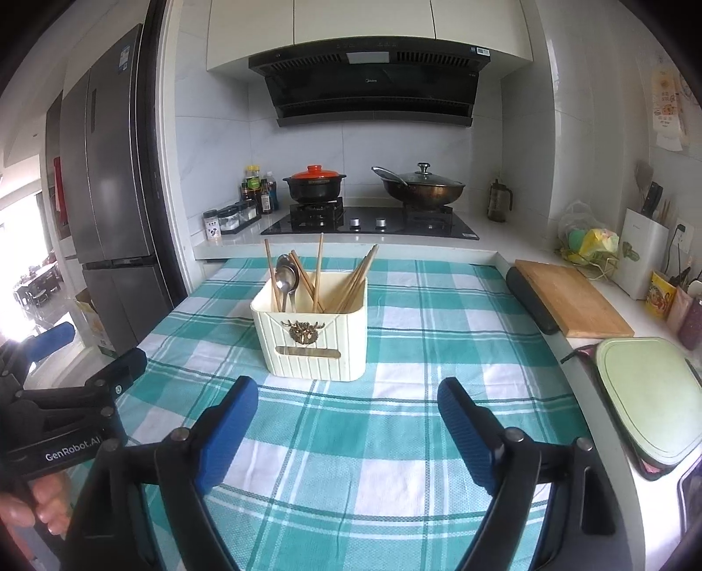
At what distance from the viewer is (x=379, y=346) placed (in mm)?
475

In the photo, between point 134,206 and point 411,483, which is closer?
point 411,483

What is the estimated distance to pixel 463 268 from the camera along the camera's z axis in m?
0.732

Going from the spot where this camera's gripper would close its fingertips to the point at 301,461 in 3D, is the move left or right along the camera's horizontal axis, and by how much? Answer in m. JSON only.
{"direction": "left", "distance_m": 0.057}

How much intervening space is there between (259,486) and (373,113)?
128.2 centimetres

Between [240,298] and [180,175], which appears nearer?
[240,298]

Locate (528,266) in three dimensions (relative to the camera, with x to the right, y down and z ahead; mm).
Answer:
(461, -94, 565)

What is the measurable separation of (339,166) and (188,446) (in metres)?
1.336

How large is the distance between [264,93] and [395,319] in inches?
51.73

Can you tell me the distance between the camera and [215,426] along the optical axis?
0.081 metres

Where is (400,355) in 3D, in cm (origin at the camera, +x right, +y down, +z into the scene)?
(9.2, 8.9, 45.1)

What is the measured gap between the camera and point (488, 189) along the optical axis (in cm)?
111.5

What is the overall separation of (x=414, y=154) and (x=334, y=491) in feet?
4.265

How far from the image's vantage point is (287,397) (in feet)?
1.250

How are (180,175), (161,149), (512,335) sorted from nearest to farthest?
(512,335) → (161,149) → (180,175)

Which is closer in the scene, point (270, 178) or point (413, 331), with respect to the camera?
point (413, 331)

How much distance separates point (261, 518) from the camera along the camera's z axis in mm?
219

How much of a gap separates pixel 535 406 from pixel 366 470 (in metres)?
0.275

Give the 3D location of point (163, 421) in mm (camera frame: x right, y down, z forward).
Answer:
(-287, 184, 322)

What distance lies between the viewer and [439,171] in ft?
3.708

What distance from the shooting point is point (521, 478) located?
2.09 inches

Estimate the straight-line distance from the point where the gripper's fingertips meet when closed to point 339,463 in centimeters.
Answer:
22.4

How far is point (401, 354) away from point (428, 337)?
7.1 cm

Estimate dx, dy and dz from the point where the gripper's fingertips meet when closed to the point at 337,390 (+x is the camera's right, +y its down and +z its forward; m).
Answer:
(-0.015, 0.094, 0.264)

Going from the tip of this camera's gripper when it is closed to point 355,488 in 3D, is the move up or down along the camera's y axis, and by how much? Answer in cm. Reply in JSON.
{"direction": "down", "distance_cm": 17.5}

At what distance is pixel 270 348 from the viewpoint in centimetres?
38.8

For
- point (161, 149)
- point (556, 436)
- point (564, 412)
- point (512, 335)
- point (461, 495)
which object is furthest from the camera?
point (161, 149)
